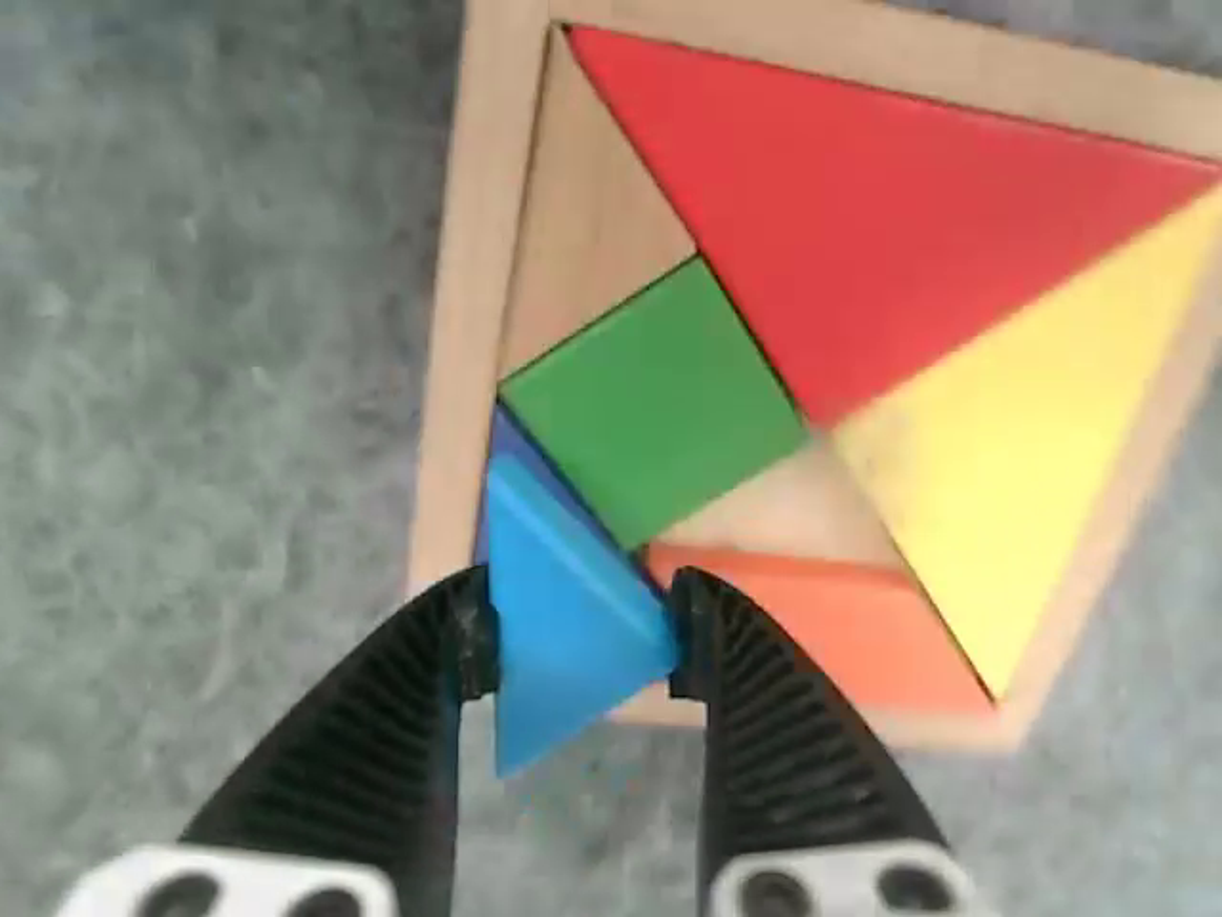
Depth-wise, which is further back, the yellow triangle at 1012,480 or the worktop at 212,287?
Seen from the camera, of the yellow triangle at 1012,480 and the worktop at 212,287 the further one is the yellow triangle.
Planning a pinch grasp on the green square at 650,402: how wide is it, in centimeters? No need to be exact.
Measured across, the green square at 650,402 comes to 4 cm.
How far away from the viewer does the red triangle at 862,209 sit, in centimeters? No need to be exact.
The distance from the camera to the red triangle at 862,209 is 12 cm.
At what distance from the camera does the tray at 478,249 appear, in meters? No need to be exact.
The z-distance from the camera to the tray at 478,249 is 0.12 m.
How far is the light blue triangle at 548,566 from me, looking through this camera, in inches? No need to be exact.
The light blue triangle at 548,566 is at a depth of 5 in.
